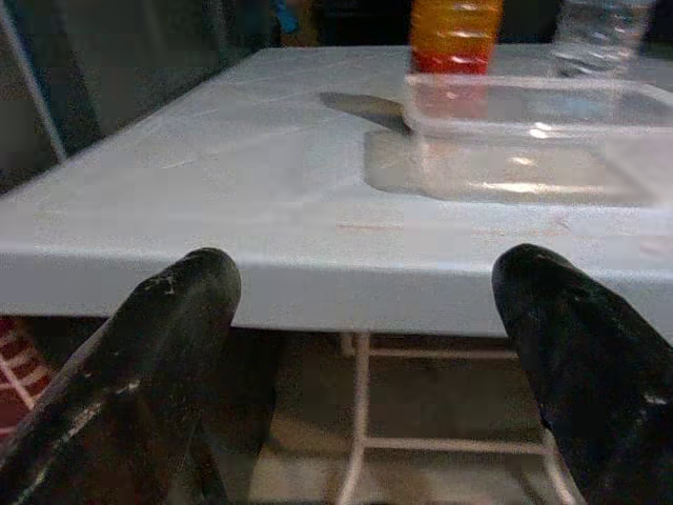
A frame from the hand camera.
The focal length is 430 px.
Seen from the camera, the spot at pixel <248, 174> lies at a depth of 26.2 cm.
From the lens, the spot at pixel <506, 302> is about 9.4 cm away.
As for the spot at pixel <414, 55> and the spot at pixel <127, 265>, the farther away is the spot at pixel <414, 55>.
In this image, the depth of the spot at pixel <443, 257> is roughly 18.3 cm.
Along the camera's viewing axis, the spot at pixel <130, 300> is 7.3 cm out.
